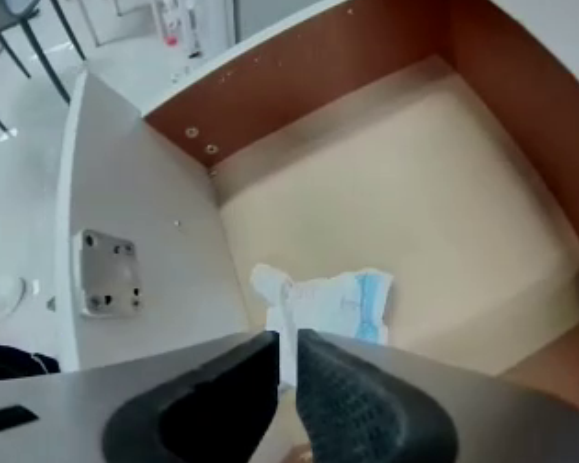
**Question:** the depth at the open drawer at pixel (298, 70)?
A: 0.230 m
B: 0.114 m
**Answer:** A: 0.230 m

**Question:** Order pixel (98, 320) and pixel (363, 203) by distance to the camera: which is closest?
A: pixel (98, 320)
B: pixel (363, 203)
**Answer:** A: pixel (98, 320)

**Question:** Estimate depth: pixel (431, 346).
A: 0.226 m
B: 0.131 m
**Answer:** A: 0.226 m

**Question:** depth of pixel (328, 225)
A: 0.272 m
B: 0.540 m
**Answer:** A: 0.272 m

